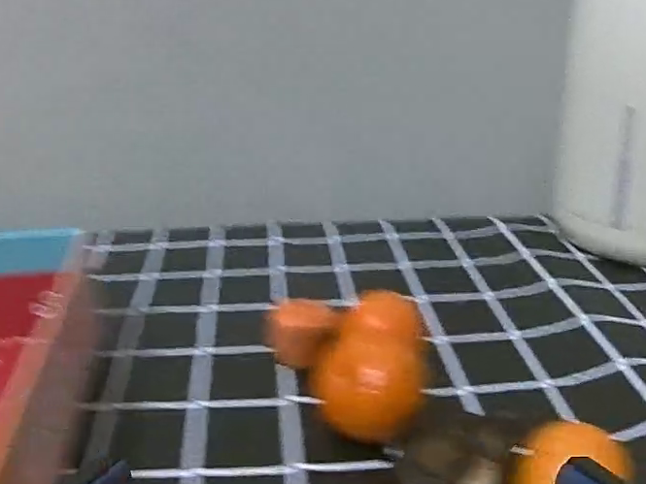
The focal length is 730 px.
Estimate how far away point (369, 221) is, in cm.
52.1
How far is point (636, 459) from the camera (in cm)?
26.9
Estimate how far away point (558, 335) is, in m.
0.364
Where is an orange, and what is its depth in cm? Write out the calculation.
Position in the image: (365, 380)
Opposite edges: (311, 379), (421, 397)
Apparent size = √((421 − 311)² + (397 − 379)²) = 111 px
Actual size ≈ 4.4 cm
Depth = focal length × actual size ÷ apparent size = 730 × 4.4 ÷ 111 = 28.9 cm
